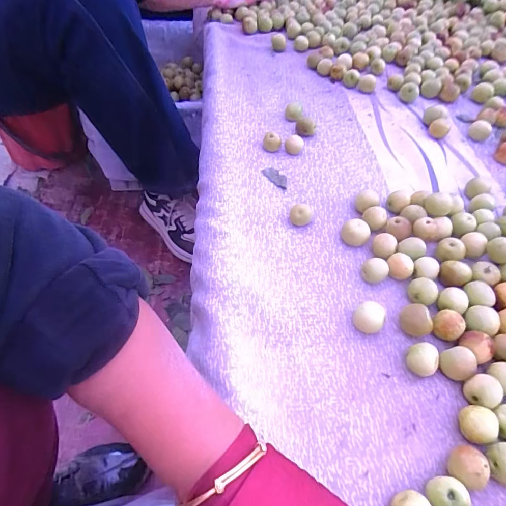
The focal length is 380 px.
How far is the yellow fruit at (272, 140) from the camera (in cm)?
55.9
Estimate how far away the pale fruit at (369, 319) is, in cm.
38.5
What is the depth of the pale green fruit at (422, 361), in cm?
35.2
